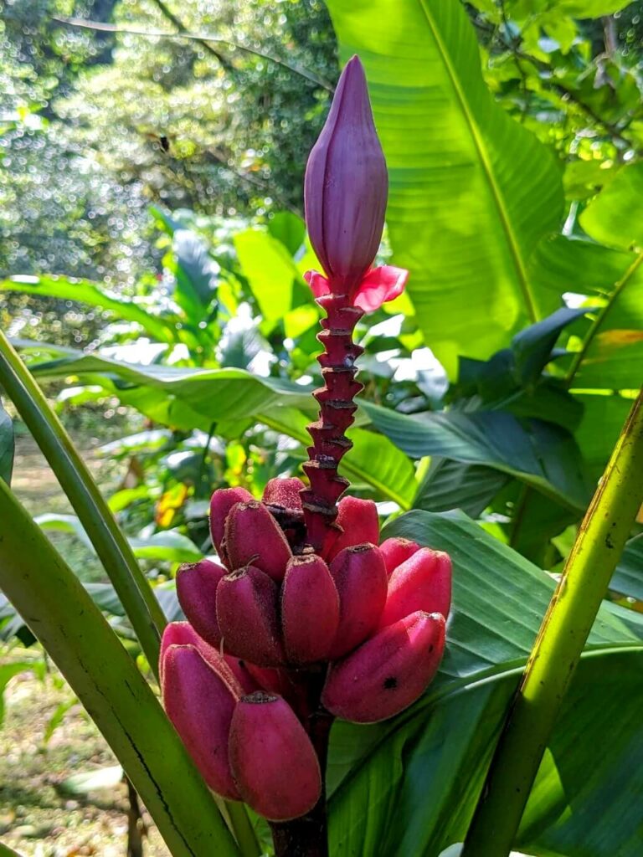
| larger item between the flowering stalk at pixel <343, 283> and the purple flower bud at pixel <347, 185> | the flowering stalk |
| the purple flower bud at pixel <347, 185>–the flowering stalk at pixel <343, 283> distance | 4.4cm |
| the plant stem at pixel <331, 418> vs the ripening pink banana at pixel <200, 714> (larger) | the plant stem |
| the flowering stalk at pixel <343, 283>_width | 4.0cm |
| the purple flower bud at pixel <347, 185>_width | 3.5cm |
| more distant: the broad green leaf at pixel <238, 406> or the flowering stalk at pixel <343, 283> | the broad green leaf |
